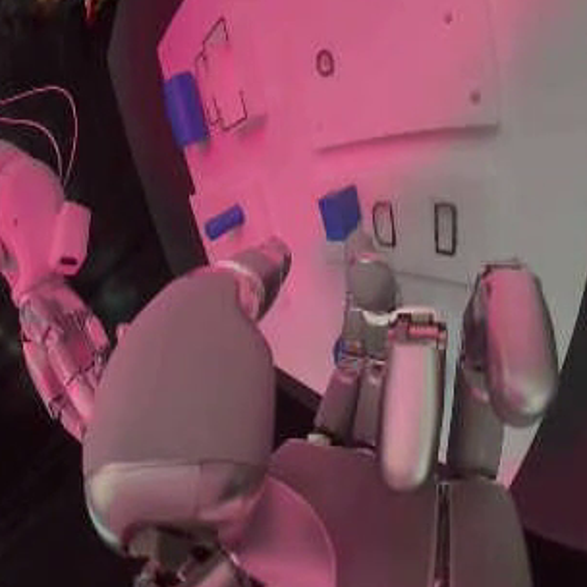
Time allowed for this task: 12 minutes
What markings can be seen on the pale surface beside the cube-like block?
There are two dark rectangular outlines side by side.
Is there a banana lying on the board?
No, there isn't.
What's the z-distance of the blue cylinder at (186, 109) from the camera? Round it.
0.22 metres
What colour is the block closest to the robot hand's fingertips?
Blue
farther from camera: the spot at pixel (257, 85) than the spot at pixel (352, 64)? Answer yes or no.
yes
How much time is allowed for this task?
12 minutes
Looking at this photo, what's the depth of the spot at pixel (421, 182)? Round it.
0.12 metres
